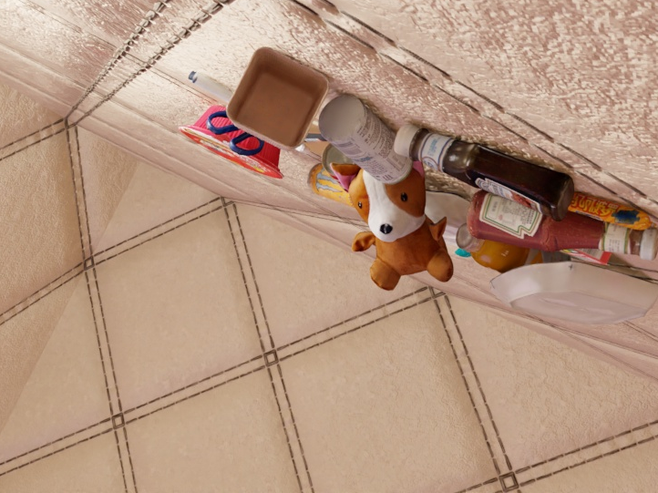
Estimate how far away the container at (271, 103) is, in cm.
94.1
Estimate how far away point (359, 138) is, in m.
0.953
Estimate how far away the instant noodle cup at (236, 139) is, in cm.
141.1
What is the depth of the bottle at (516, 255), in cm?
116.0
